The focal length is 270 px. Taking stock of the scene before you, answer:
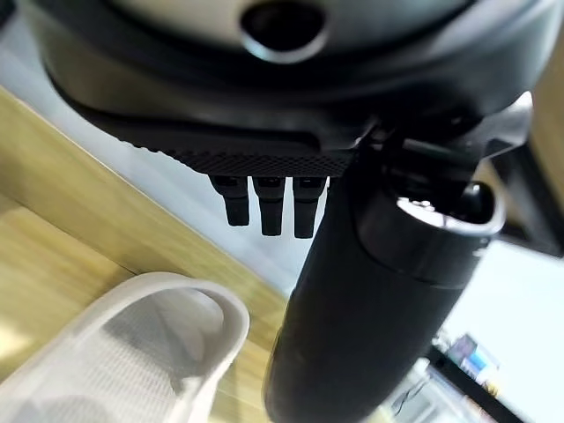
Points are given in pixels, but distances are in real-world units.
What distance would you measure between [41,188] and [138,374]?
0.616 feet

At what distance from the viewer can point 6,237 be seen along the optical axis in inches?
7.92

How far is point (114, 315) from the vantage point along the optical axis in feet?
0.631

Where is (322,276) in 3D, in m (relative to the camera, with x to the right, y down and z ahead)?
(0.007, 0.014, 0.071)

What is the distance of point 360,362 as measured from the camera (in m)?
0.075

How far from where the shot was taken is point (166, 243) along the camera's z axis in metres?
0.278

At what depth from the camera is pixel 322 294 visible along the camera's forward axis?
72mm

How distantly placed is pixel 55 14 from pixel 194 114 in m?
0.024

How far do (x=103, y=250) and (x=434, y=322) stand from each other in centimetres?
29.5

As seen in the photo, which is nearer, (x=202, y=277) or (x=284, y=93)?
(x=284, y=93)

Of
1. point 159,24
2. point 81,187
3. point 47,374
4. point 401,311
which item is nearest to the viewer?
point 159,24

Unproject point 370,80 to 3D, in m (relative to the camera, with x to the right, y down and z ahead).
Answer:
(0.013, -0.024, 0.046)

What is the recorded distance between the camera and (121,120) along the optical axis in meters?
0.057

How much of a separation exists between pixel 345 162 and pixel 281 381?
0.079 metres

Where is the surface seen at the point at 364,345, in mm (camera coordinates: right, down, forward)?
(18, 33, 71)

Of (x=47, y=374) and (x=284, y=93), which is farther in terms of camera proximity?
(x=47, y=374)

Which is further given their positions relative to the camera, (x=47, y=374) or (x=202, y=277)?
(x=202, y=277)

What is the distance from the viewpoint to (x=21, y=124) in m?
0.222

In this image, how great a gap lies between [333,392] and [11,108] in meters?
0.319

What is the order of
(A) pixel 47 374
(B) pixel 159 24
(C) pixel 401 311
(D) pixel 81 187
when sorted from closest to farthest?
1. (B) pixel 159 24
2. (C) pixel 401 311
3. (A) pixel 47 374
4. (D) pixel 81 187

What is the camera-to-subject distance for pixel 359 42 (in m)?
0.042

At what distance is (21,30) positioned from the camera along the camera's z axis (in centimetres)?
24.1
